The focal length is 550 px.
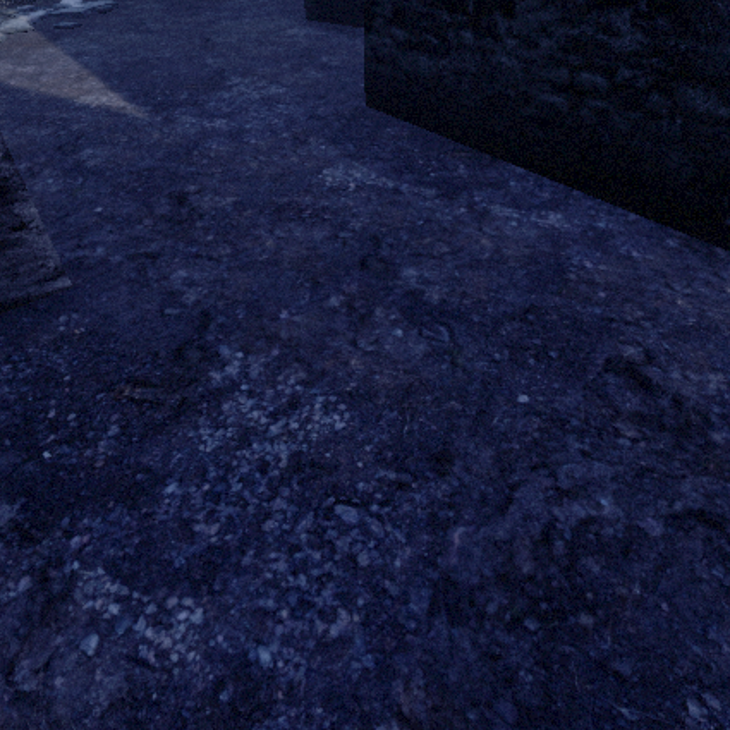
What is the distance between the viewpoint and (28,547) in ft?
6.89

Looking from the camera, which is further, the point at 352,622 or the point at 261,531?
the point at 261,531

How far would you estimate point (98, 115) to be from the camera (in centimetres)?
544

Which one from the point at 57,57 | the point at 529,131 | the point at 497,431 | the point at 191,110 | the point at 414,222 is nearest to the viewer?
the point at 497,431

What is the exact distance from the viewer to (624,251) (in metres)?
3.50

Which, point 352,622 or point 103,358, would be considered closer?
point 352,622

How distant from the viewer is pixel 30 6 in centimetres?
910

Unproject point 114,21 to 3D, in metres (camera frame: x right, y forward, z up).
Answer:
(-3.86, 8.38, 5.29)

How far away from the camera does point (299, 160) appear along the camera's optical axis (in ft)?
15.0

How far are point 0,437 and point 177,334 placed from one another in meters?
0.95

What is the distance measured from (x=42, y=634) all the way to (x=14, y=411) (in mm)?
1160

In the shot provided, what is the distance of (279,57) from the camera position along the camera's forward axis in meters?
6.79

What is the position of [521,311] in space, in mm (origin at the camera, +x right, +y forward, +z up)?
(875, 3077, 300)

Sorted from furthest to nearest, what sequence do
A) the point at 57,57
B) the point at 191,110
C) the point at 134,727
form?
the point at 57,57, the point at 191,110, the point at 134,727

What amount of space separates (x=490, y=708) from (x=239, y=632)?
836mm

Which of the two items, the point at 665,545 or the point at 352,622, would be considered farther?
the point at 665,545

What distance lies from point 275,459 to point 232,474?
0.19 m

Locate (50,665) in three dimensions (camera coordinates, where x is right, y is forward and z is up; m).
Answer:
(-1.02, 1.80, -0.98)

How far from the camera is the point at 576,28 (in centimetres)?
354

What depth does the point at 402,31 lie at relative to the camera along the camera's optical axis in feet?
15.4

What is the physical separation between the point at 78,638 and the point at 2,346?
179 cm

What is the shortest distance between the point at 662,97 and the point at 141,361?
3.42 m

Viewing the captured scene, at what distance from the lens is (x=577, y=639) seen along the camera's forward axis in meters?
1.83
